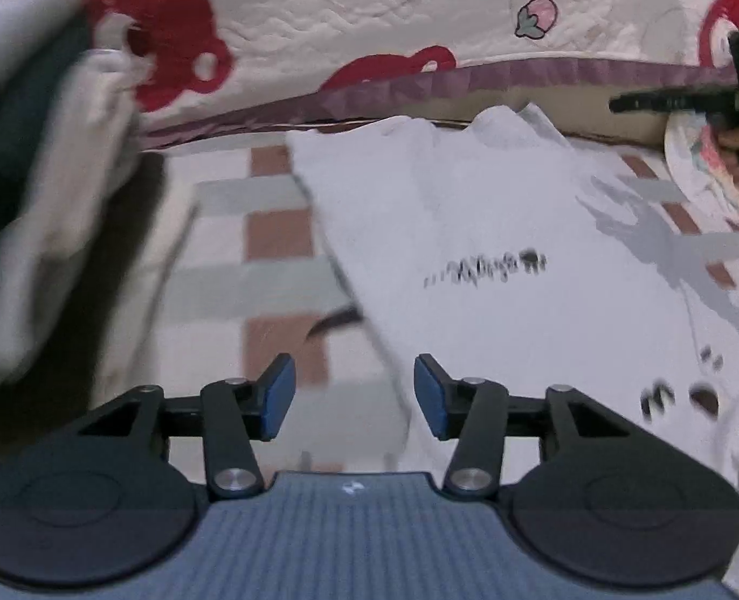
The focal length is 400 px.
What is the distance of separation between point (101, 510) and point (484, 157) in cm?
56.0

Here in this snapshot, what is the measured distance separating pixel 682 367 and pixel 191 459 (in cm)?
46.4

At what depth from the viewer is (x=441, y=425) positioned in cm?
10.3

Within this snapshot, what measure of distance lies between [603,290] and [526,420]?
36.4cm

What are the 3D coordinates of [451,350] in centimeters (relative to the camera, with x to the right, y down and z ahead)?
(6.7, 4.2, 32.6)

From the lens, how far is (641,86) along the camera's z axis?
0.51m

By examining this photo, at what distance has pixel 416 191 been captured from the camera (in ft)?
1.48

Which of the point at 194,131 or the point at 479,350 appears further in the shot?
the point at 194,131

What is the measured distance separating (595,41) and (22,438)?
2.680 feet

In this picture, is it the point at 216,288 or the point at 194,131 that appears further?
the point at 194,131

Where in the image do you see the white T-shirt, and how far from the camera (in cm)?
[497,237], 41.3 cm

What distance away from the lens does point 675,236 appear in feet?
1.52

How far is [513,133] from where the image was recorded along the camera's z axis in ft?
1.74

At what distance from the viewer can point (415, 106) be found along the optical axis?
53.8 centimetres

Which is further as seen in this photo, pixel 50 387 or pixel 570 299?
pixel 570 299

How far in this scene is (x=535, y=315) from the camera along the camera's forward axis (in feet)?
1.17

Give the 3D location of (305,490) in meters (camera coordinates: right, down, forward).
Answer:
(-0.011, 0.033, 0.063)

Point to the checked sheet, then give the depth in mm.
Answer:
(260, 237), 390 mm

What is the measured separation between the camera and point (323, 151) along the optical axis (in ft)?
1.61
